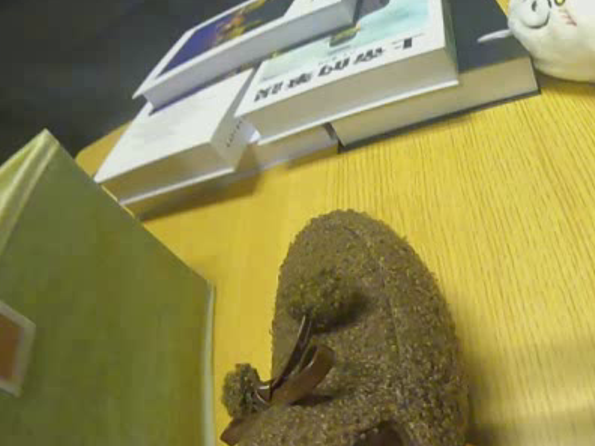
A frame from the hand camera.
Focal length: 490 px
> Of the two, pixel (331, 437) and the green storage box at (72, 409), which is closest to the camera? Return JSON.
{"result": "pixel (331, 437)"}
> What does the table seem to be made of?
Light wood or wood veneer
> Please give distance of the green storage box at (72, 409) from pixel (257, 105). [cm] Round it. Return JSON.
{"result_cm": 26}
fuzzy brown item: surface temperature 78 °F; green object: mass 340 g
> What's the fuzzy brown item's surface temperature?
78 °F
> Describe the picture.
A fuzzy brown slipper-like item with pom-poms and a ribbon lies on a wooden surface beside a green box-like object, with stacked books and part of a white object with a drawn face behind.
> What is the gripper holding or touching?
No gripper is clearly visible, and nothing appears to be held.
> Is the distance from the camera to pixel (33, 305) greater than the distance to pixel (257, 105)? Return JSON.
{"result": false}
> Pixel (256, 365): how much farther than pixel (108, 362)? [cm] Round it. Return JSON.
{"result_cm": 5}
